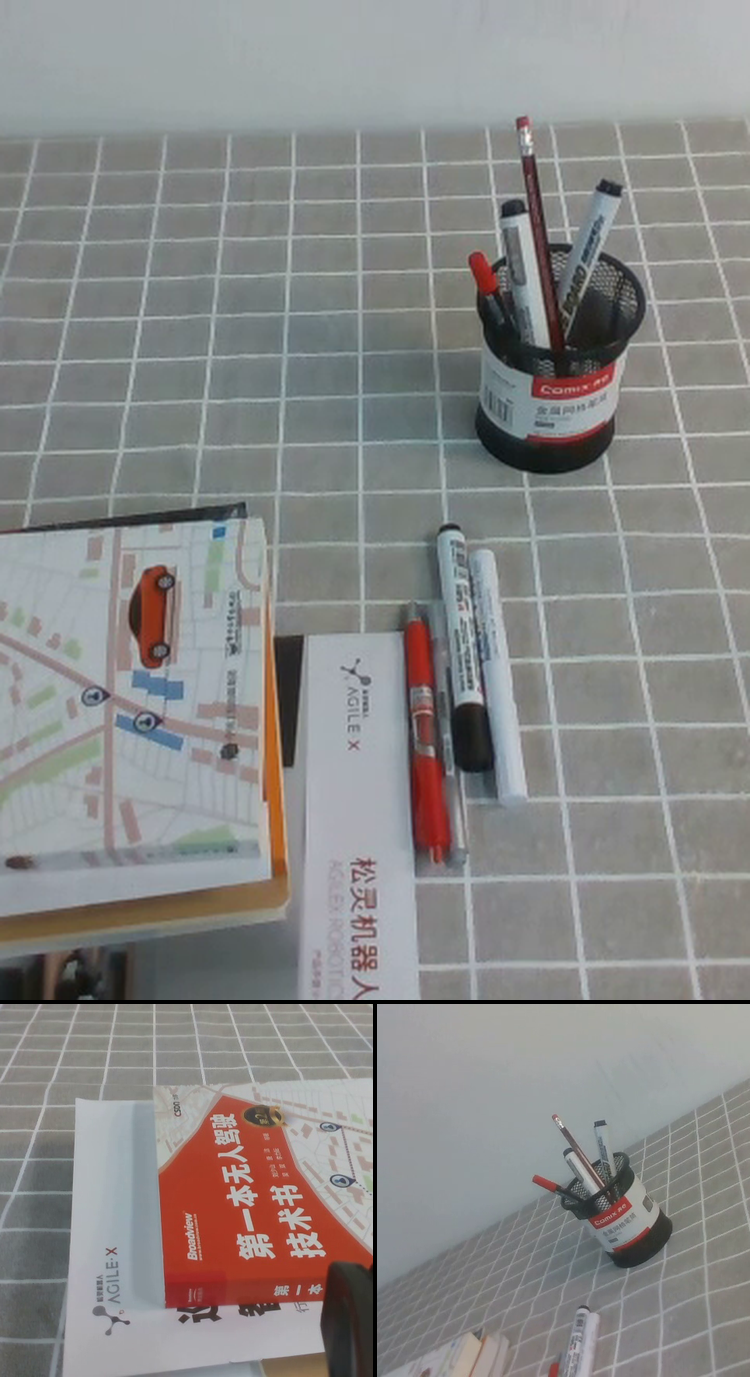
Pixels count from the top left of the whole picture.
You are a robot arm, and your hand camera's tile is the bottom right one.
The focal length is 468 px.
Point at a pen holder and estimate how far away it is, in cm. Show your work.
Position in the image: (624, 1225)
Opposite edges: (591, 1232), (647, 1194)
Apparent size = sqrt((647 - 591)^2 + (1232 - 1194)^2) = 68 px
Physical size: about 7.6 cm
Distance = focal length * physical size / apparent size = 468 * 7.6 / 68 = 52.3 cm
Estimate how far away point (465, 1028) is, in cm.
76.7
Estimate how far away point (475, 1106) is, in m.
0.843
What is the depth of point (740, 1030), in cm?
72.4
